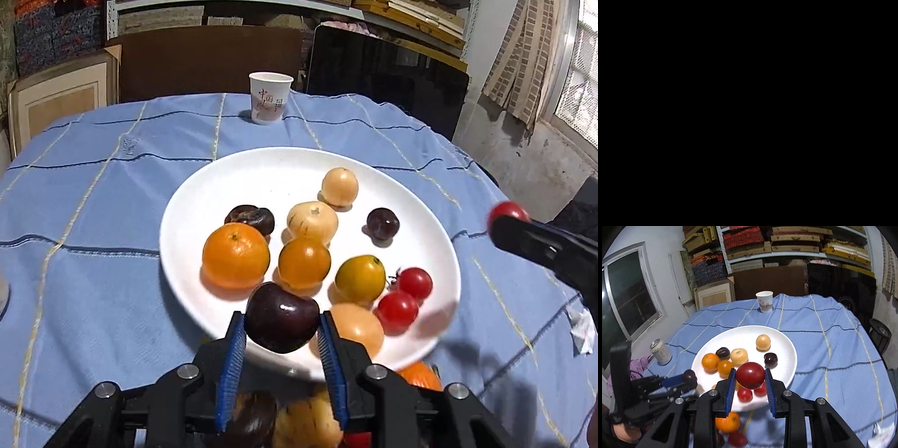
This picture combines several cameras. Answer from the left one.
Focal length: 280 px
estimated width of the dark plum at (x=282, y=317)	3 cm
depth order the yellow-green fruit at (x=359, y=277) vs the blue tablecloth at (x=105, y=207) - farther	the blue tablecloth
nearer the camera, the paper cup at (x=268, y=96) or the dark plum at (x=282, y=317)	the dark plum
